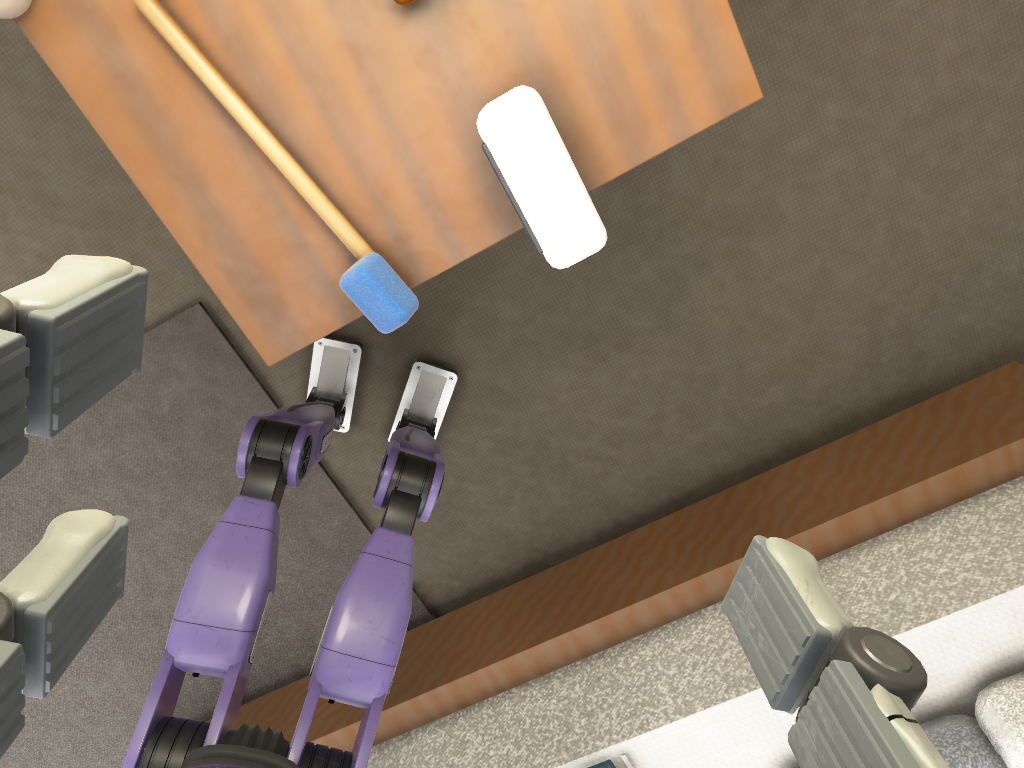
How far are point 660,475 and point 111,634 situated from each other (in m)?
1.39

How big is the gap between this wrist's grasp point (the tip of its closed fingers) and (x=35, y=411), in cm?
7.7

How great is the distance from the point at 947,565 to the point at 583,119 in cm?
105.9

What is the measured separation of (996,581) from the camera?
3.769ft

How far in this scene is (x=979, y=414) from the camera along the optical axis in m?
1.37

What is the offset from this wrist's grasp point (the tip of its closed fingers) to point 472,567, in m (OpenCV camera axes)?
(-0.083, 0.414, 1.577)

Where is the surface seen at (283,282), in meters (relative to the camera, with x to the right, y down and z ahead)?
(-0.206, -0.092, 0.649)

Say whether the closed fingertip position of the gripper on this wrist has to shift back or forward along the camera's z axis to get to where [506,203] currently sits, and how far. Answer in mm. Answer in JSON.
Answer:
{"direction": "forward", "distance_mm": 472}

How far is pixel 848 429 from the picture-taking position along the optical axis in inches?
62.72

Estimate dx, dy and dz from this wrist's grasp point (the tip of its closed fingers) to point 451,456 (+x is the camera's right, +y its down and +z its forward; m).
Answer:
(-0.123, 0.135, 1.457)

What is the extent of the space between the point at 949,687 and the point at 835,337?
0.68m

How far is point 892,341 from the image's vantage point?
1.51 m

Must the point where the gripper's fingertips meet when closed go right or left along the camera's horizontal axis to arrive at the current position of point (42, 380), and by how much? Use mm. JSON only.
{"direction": "left", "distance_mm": 56}

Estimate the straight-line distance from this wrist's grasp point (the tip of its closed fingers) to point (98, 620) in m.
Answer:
0.07

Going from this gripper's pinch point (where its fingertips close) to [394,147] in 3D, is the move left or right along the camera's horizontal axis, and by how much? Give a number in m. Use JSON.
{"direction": "left", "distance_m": 0.086}

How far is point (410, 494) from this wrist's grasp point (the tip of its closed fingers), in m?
0.92

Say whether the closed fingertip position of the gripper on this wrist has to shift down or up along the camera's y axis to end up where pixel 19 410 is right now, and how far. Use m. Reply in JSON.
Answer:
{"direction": "up", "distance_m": 0.023}

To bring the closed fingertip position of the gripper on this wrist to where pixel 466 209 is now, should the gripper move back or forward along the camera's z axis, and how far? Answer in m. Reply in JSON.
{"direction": "forward", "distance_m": 0.474}

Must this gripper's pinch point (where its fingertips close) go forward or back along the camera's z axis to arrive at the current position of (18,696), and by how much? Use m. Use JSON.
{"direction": "back", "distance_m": 0.033}

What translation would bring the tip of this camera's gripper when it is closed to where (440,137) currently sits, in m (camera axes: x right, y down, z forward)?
(-0.048, -0.233, 0.450)
